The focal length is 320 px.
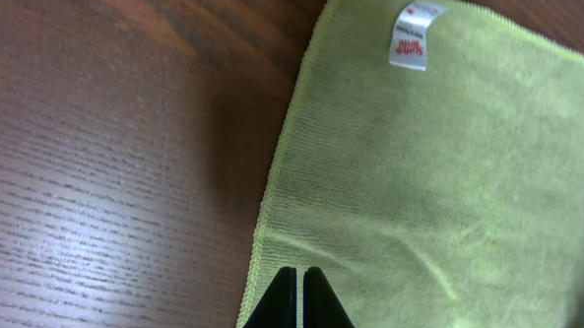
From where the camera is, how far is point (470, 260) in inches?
8.46

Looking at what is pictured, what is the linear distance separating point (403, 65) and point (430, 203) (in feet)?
0.280

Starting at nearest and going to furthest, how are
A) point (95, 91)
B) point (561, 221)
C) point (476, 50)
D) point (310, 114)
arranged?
point (95, 91), point (310, 114), point (476, 50), point (561, 221)

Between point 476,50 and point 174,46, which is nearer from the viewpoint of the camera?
point 174,46

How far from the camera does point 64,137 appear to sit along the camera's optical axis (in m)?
0.135

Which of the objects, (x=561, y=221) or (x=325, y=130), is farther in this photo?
(x=561, y=221)

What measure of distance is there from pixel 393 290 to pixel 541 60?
0.582 feet

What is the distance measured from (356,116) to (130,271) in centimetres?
13.7

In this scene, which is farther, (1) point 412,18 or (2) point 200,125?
(1) point 412,18

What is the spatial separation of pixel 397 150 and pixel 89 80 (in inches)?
6.14

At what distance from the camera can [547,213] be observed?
230 mm

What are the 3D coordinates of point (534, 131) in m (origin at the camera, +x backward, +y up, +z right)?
(-0.213, 0.022, 0.165)

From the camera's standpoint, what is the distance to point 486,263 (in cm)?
22.0

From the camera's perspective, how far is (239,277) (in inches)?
6.62

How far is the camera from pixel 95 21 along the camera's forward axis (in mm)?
132

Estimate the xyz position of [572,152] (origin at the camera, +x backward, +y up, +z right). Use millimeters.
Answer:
(-228, 9, 205)

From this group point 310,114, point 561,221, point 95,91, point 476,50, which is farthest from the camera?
point 561,221

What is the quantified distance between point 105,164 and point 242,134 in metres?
0.062

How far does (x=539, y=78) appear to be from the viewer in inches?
8.15

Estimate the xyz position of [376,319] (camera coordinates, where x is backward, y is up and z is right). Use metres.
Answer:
(-0.199, -0.099, 0.054)

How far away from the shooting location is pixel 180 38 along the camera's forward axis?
0.142 meters

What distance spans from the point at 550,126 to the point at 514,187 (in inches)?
1.94

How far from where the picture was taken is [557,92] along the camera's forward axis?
21.4 centimetres
